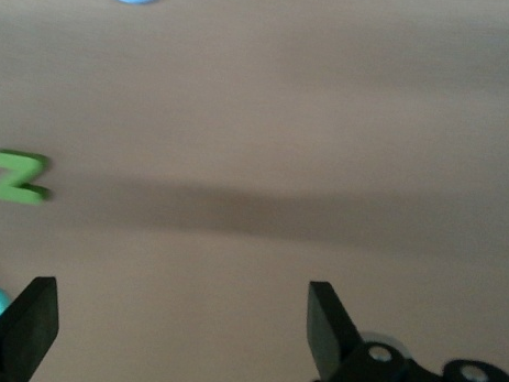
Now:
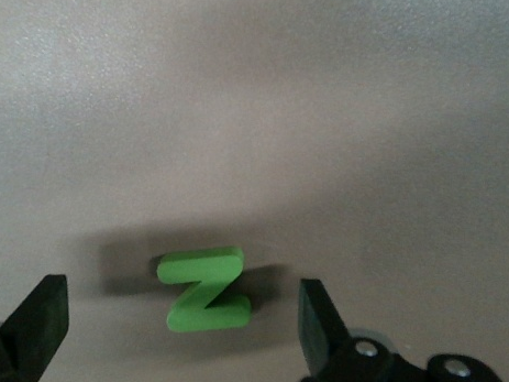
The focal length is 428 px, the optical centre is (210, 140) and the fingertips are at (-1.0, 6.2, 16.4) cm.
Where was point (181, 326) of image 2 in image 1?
out of view
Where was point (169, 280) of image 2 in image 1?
out of view
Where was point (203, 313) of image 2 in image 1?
[12, 190]
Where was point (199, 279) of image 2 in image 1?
[13, 168]
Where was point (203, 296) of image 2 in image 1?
[12, 179]
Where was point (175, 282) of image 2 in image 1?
out of view
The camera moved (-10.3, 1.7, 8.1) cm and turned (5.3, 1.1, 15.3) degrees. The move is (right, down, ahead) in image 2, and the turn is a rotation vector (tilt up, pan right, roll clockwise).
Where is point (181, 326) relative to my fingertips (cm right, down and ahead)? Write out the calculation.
Same point in image 1: out of view, so can't triangulate
Depth by eye ≈ 16.0 cm
Right of the camera = (x - centre x) * depth / focal length = (181 - 210) * 16.0 / 428 = -1.1 cm
Down from the camera = (y - centre y) * depth / focal length = (326 - 140) * 16.0 / 428 = 7.0 cm
Offset = (right, down, depth) - fingertips = (-1.1, 7.0, 16.0) - (-1.0, 6.2, 16.4) = (-0.1, 0.8, -0.4) cm
If I closed now, would that point be between the fingertips? yes
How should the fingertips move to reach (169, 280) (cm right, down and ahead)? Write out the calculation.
Same point in image 1: out of view, so can't triangulate
Depth by eye ≈ 15.6 cm
Right of the camera = (x - centre x) * depth / focal length = (169 - 210) * 15.6 / 428 = -1.5 cm
Down from the camera = (y - centre y) * depth / focal length = (280 - 140) * 15.6 / 428 = 5.1 cm
Offset = (right, down, depth) - fingertips = (-1.5, 5.1, 15.6) - (-1.0, 6.2, 16.4) = (-0.5, -1.1, -0.8) cm
If I closed now, would that point be between the fingertips? maybe
